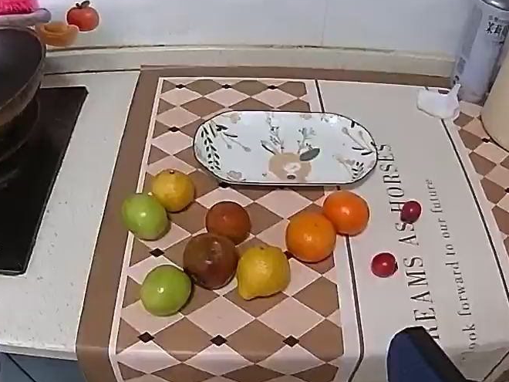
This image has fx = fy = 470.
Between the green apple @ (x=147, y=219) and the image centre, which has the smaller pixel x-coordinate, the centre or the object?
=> the object
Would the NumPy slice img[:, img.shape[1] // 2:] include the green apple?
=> no
